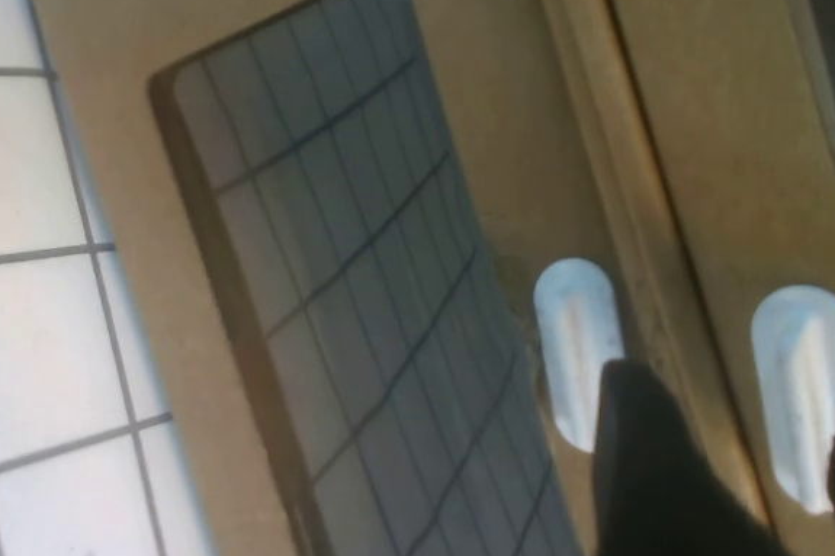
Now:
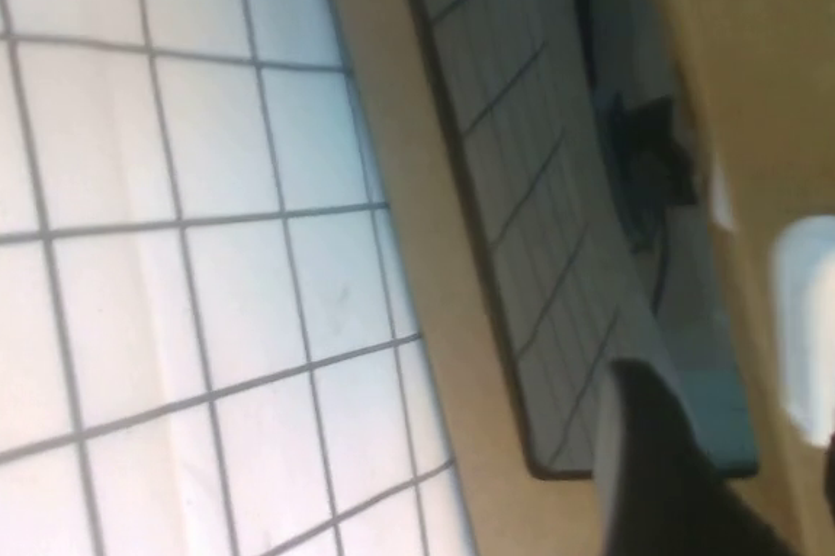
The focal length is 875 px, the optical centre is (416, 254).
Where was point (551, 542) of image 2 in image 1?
out of view
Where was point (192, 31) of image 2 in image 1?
out of view
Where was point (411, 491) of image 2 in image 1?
out of view
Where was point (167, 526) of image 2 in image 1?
out of view
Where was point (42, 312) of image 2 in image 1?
out of view
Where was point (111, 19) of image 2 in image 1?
out of view
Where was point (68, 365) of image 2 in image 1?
out of view
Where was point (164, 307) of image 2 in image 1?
out of view
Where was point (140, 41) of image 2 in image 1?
out of view
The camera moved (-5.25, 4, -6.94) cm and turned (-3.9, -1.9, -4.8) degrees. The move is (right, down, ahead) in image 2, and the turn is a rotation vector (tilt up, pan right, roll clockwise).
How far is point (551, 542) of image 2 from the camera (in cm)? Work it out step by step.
In image 1: out of view, so can't triangulate
Estimated depth ≈ 29.4 cm
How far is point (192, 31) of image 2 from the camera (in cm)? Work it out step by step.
In image 1: out of view, so can't triangulate
Estimated depth ≈ 25.7 cm
